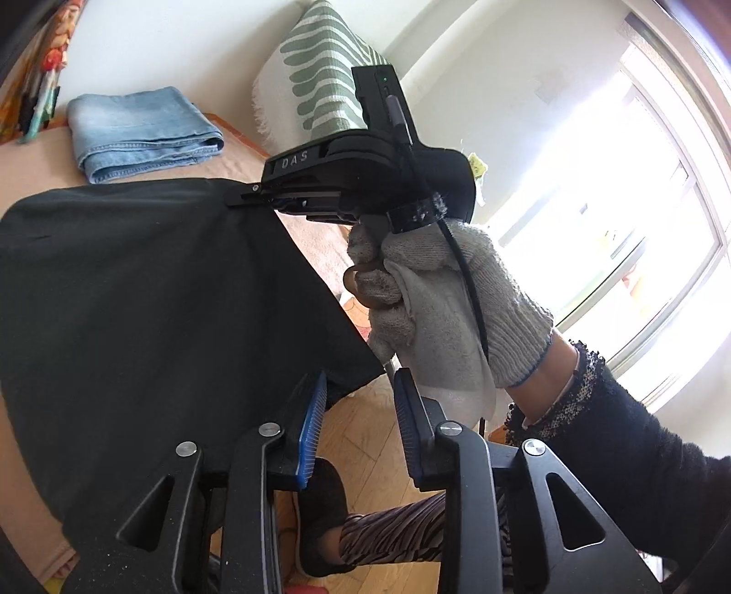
Question: What's the distance from my viewpoint to the spot at pixel <336, 172>?
Answer: 5.3 in

Question: Do you think the spot at pixel <171, 299> or the spot at pixel <528, 133> is closer to the camera?
Answer: the spot at pixel <171, 299>

Question: camera to the spot at pixel <532, 143> distance pls
Answer: 41.2 in

Question: Along the viewing direction, how far away is the spot at pixel <590, 196>?
Answer: 47.7 in

Question: Tell which is farther away: the spot at pixel <352, 426> or the spot at pixel <524, 310>.
Answer: the spot at pixel <352, 426>

Question: How far off is the spot at pixel <352, 426> from the spot at pixel <336, 172>?
Answer: 24.7 in

Question: how far between the spot at pixel <171, 299> and the spot at pixel <532, 143>
Answer: 61.1 in

Question: Could you work out the distance between the spot at pixel <590, 196> and the spot at pixel <524, 310>?
Answer: 71.7 in

